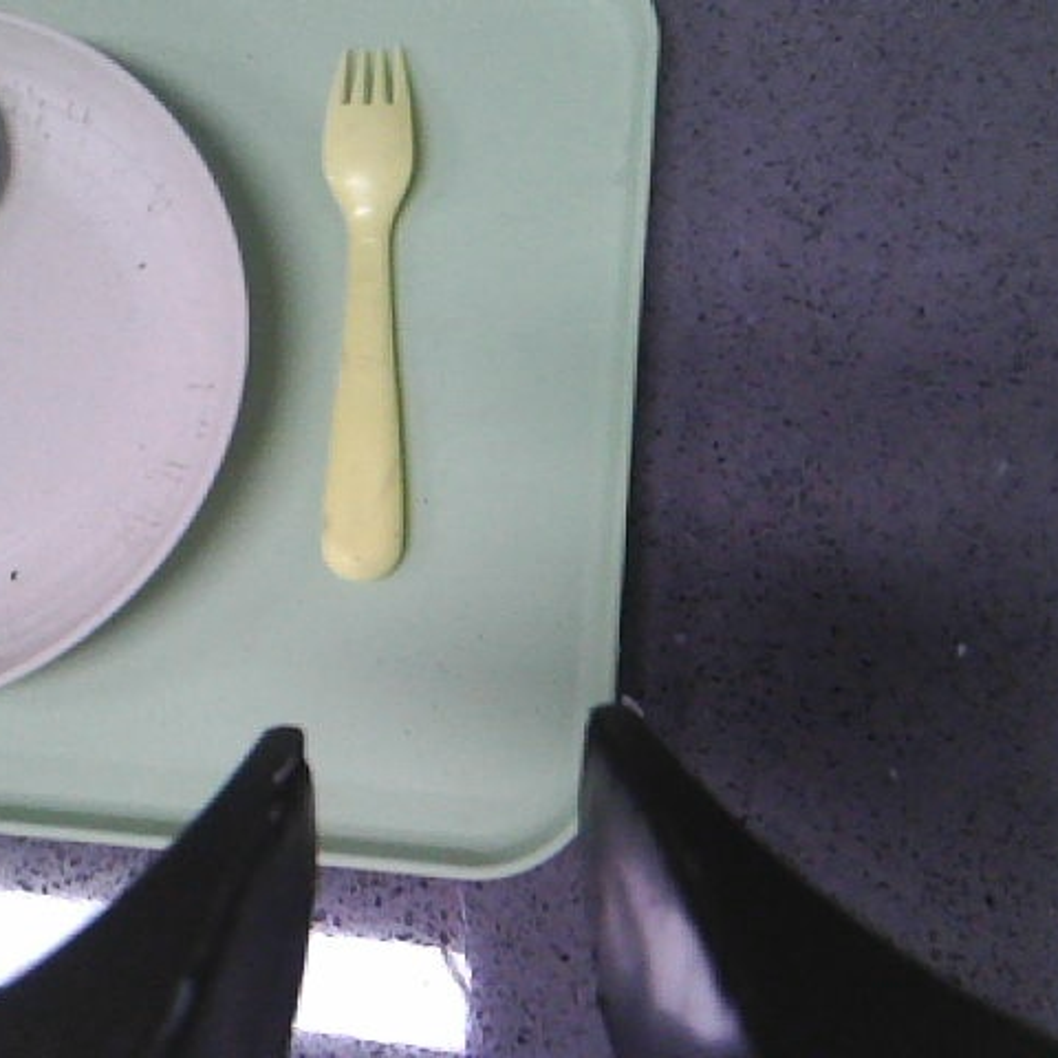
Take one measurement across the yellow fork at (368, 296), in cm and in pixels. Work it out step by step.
True size ≈ 15.7 cm
Opposite edges: (368, 54), (368, 578)
Size in pixels = 578 - 54 = 524 px
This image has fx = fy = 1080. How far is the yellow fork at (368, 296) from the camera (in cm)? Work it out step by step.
Distance = focal length × true size / size in pixels = 1080 × 15.7 / 524 = 32.4 cm
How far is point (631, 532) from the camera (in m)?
0.296
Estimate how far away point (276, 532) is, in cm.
30.0
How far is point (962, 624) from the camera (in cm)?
28.7
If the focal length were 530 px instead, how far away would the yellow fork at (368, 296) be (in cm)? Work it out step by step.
Distance = focal length × true size / size in pixels = 530 × 15.7 / 524 = 15.9 cm
